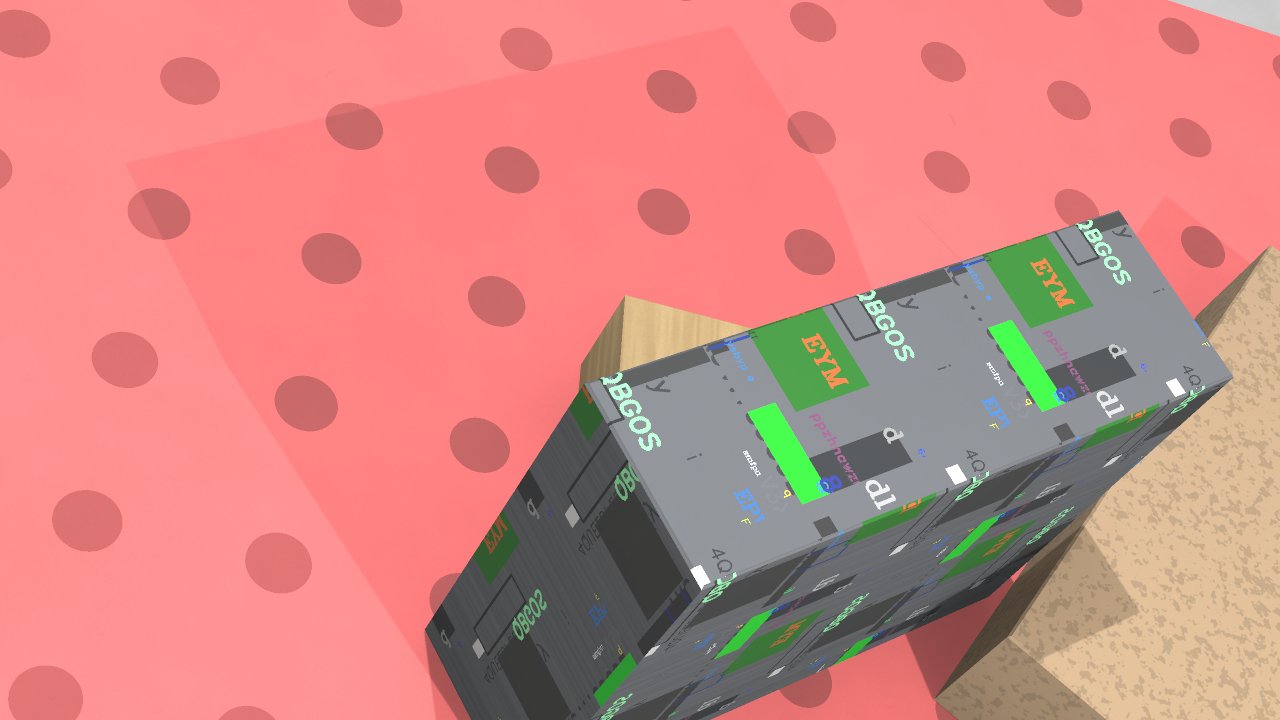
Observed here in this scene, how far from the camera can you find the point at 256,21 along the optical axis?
72.9 centimetres

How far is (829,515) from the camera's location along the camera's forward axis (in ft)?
1.71

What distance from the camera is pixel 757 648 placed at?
23.24 inches

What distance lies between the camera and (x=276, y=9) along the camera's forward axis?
73.5cm

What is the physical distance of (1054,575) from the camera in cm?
66.1

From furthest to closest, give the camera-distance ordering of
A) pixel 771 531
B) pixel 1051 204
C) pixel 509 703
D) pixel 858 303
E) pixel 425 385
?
1. pixel 1051 204
2. pixel 425 385
3. pixel 509 703
4. pixel 858 303
5. pixel 771 531

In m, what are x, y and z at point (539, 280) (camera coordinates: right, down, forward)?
(-0.034, -0.027, 0.714)

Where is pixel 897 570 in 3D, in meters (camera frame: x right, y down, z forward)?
(0.072, 0.059, 0.594)

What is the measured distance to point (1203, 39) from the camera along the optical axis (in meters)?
0.91

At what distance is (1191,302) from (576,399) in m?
0.38

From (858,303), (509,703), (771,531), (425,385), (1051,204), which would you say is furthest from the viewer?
(1051,204)

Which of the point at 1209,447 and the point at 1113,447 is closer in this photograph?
the point at 1113,447

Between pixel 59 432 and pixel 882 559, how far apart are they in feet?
0.79

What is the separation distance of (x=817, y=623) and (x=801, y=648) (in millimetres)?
23

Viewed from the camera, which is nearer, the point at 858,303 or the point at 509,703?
the point at 858,303

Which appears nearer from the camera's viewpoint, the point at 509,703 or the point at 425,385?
the point at 509,703

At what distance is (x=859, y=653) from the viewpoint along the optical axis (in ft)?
2.23

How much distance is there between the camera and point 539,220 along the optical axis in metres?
0.73

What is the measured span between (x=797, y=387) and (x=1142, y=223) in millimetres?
338

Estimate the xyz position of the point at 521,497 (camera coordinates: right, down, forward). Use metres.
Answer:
(-0.031, 0.036, 0.559)

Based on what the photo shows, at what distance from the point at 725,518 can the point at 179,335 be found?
22.1 cm

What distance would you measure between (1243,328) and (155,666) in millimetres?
390

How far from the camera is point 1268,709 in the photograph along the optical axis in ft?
2.17
